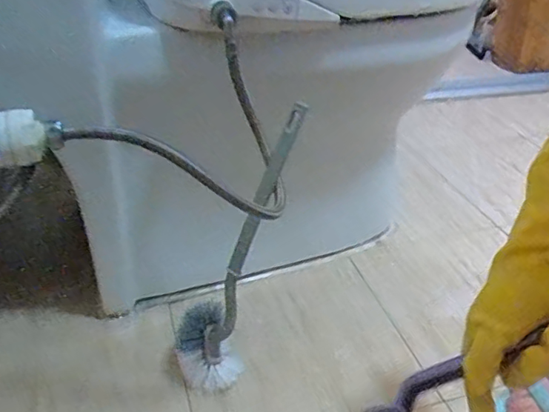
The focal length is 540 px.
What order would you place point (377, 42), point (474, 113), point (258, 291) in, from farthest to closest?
1. point (474, 113)
2. point (258, 291)
3. point (377, 42)

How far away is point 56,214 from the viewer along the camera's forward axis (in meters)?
0.641

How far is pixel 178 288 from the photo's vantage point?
0.798m

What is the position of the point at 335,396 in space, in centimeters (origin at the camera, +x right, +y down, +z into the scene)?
(7.6, 23.4, 66.0)

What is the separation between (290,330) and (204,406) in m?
0.168

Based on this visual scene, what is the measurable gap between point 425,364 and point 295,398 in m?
0.174

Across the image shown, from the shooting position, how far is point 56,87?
675 millimetres

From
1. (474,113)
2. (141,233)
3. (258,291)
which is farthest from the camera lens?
(474,113)

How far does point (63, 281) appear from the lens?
702 millimetres

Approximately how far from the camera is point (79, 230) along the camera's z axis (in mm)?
674

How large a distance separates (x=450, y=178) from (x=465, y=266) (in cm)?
61.3

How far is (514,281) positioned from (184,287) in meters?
0.500

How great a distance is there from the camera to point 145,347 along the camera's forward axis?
2.365 ft

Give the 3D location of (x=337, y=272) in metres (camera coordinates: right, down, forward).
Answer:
(0.102, 0.107, 0.867)

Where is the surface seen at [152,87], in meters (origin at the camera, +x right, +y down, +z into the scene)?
(-0.164, -0.161, 0.726)

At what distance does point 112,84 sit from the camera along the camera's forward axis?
0.683 metres

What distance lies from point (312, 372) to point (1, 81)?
517 mm

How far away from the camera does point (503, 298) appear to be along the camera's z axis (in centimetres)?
43.1

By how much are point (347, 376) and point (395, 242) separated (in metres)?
0.311

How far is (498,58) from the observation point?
1824 mm

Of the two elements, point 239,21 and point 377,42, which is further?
point 377,42

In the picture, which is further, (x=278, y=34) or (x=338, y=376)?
(x=338, y=376)

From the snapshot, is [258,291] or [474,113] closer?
[258,291]
